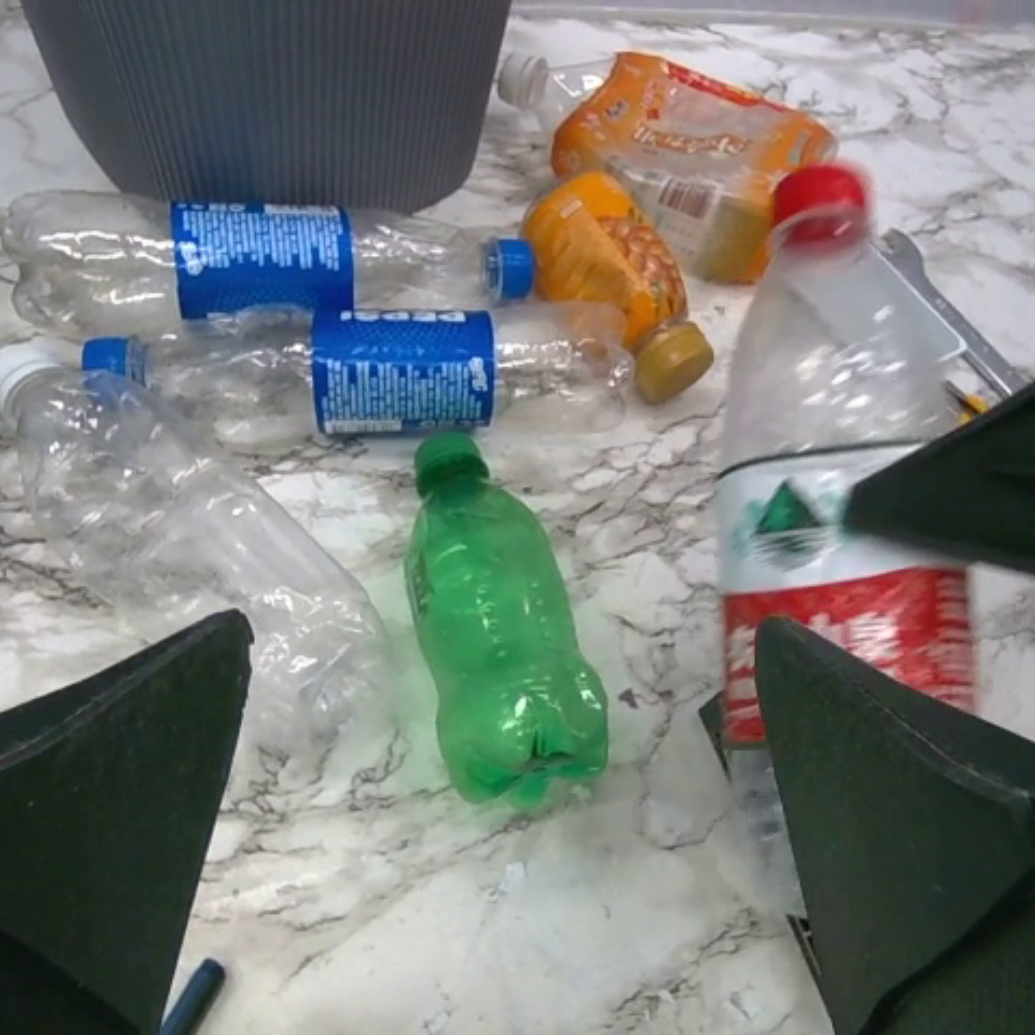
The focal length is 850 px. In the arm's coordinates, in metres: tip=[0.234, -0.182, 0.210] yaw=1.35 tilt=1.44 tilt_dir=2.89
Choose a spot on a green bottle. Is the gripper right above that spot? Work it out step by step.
Green bottle: at (520, 699)
Where the gripper would land: (411, 854)
Gap right in the picture ≈ 0.028 m
Gap up in the picture ≈ 0.038 m
Picture right, in the arm's axes = (cos(yaw), sin(yaw)) = (cos(1.35), sin(1.35)) = (0.219, 0.976)
Picture up, in the arm's axes = (-sin(yaw), cos(yaw)) = (-0.976, 0.219)
Move = gap right * picture right + gap up * picture up = 0.028 * (0.219, 0.976) + 0.038 * (-0.976, 0.219) = (-0.031, 0.036) m
Goal = tip + move = (0.234, -0.182) + (-0.031, 0.036) = (0.203, -0.146) m
Distance to move = sqrt((-0.031)^2 + 0.036^2) = 0.048 m
Lined up (within 0.02 m)? 0.048 >= 0.02, so no
